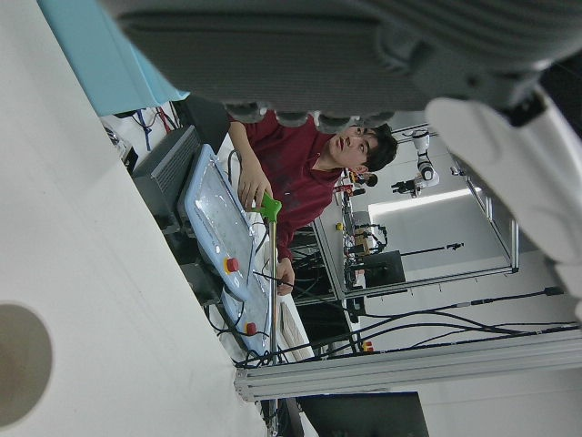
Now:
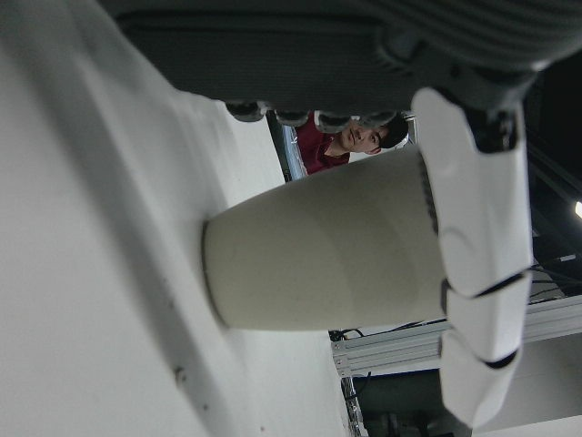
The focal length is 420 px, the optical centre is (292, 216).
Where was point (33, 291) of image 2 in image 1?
out of view
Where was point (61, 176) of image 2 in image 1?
out of view
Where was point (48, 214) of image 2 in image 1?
out of view
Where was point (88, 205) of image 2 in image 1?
out of view
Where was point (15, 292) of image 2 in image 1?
out of view
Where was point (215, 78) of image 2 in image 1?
on the gripper
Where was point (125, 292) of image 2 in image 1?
out of view
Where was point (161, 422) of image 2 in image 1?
out of view
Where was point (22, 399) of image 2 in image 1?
out of view
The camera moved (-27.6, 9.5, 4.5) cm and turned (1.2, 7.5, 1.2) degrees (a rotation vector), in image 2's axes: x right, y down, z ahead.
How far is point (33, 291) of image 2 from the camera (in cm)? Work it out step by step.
Match in image 1: out of view, so can't triangulate
Depth by eye ~ 8.0 cm
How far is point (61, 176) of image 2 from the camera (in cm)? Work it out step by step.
Match in image 1: out of view, so can't triangulate
Depth by eye ~ 9.5 cm
